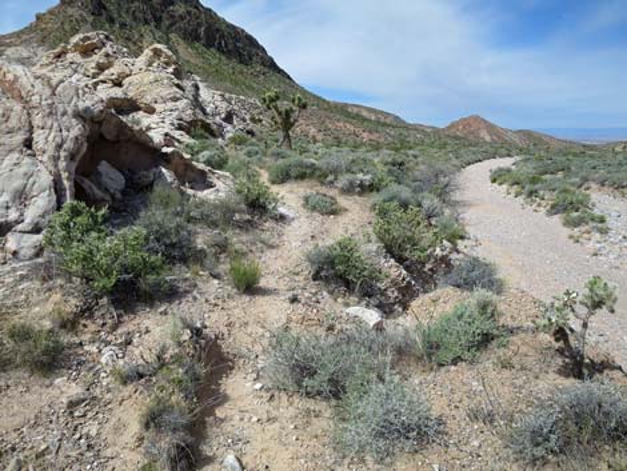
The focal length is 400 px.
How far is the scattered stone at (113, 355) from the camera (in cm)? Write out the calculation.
Edges: (100, 355), (124, 355)
Real size ≈ 23.6 cm
Size in pixels = 124 − 100 = 24 px
Depth = focal length × real size ÷ size in pixels = 400 × 23.6 ÷ 24 = 393.3 cm
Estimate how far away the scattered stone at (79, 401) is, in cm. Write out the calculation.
Edges: (65, 405), (90, 394)
Real size ≈ 23.7 cm
Size in pixels = √((90 − 65)² + (405 − 394)²) = 27 px
Depth = focal length × real size ÷ size in pixels = 400 × 23.7 ÷ 27 = 351.1 cm
